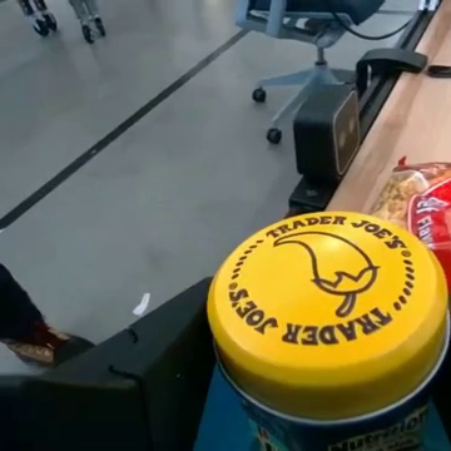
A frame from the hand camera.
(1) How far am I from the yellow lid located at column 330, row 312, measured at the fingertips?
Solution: 3.8cm
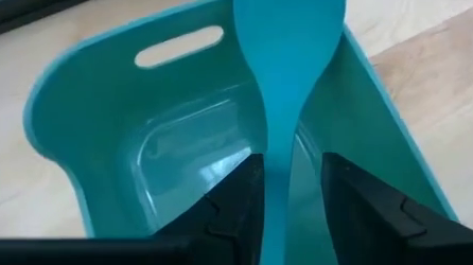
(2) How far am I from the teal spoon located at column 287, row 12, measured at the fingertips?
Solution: 5.0cm
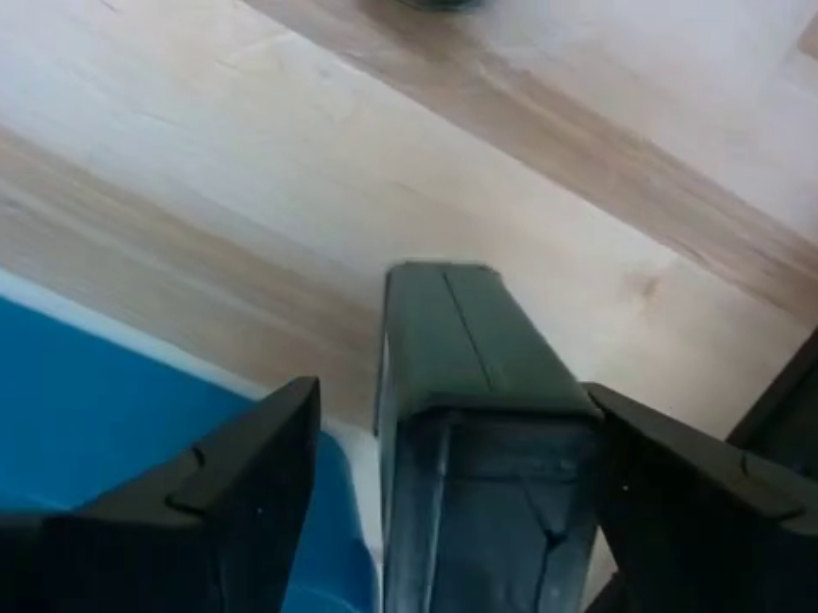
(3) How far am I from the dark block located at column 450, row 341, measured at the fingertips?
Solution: 1.6cm
